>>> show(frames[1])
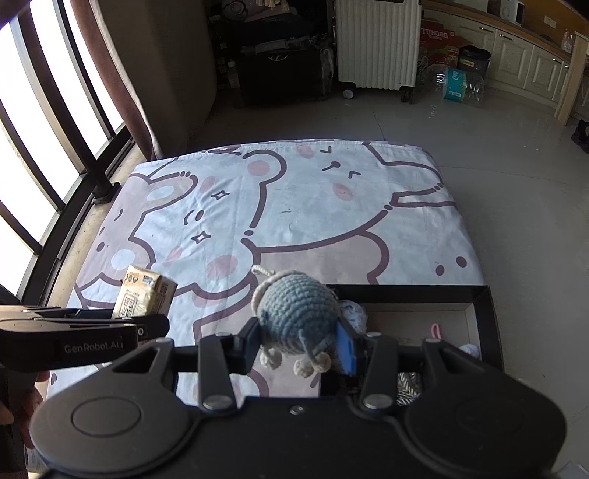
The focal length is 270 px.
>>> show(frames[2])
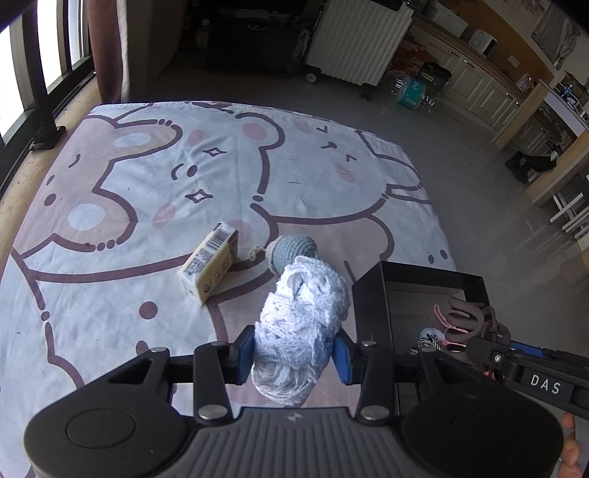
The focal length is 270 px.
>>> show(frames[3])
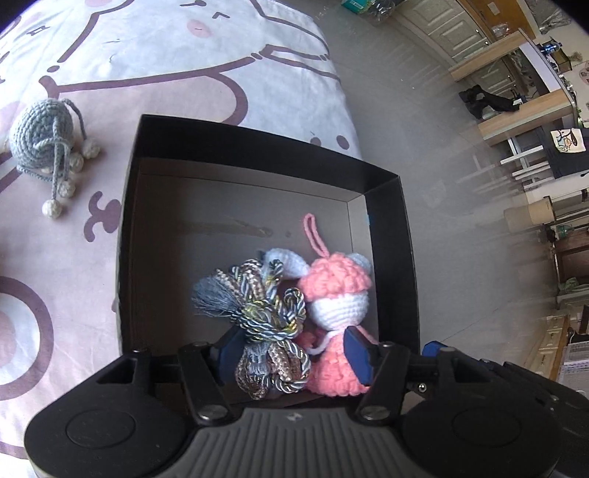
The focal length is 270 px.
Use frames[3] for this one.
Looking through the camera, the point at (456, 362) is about 0.077 meters away.
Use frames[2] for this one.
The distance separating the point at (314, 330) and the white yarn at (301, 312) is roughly 0.010 meters.
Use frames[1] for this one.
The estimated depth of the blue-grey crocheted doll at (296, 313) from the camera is 0.112 meters.
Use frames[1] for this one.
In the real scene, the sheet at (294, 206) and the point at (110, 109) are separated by 0.736 meters, point to point.
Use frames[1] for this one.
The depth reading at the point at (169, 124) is 0.676 meters.
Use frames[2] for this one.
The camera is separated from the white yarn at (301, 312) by 0.124 meters.
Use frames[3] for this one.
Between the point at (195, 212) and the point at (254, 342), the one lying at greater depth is the point at (195, 212).
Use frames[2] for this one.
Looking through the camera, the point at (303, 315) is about 0.123 meters away.
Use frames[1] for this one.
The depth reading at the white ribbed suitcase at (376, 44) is 0.859 meters.
